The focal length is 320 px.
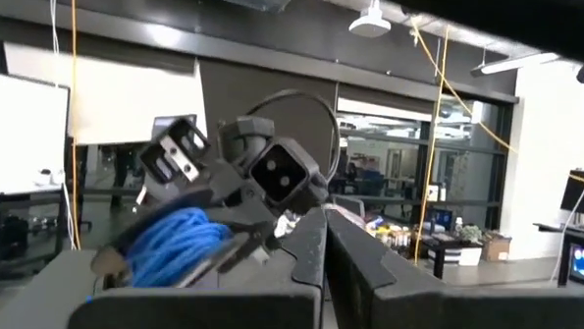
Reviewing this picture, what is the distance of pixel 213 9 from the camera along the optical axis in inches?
123.04

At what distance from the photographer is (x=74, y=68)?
2733mm

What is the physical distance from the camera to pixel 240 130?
335mm

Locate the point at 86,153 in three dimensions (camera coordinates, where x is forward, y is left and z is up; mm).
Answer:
(2999, 1941, 102)

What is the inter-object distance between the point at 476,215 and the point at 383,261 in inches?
223.82

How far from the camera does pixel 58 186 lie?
2.598m

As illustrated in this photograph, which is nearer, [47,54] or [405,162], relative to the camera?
[47,54]

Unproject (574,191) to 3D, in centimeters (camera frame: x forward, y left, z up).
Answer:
(259.6, -236.4, -23.0)

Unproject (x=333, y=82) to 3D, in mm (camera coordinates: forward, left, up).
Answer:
(3702, -482, 950)

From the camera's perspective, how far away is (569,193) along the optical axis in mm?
2633

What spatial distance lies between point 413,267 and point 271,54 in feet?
11.500

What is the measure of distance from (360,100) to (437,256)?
6.443 ft

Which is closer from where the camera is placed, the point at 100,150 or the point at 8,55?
the point at 8,55

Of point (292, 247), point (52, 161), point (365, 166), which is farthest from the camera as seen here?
point (365, 166)

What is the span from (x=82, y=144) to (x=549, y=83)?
579.4 cm

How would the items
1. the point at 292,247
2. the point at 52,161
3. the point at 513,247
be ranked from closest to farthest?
1. the point at 292,247
2. the point at 52,161
3. the point at 513,247

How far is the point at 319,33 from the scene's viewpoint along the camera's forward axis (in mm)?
3552

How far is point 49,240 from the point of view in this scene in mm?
2873

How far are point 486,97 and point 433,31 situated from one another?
1.353 m

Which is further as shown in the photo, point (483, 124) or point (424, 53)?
point (483, 124)

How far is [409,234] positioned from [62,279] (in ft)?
7.309

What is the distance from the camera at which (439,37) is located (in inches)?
165.56

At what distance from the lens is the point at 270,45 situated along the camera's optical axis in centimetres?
335.7
